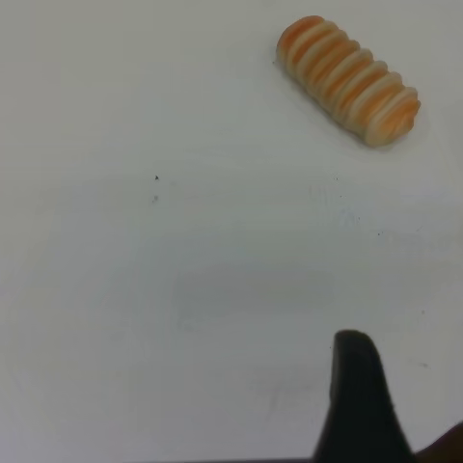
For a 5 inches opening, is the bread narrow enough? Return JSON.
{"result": true}

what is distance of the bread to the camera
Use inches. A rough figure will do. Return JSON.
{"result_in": 20}

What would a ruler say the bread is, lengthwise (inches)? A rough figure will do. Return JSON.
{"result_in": 6}

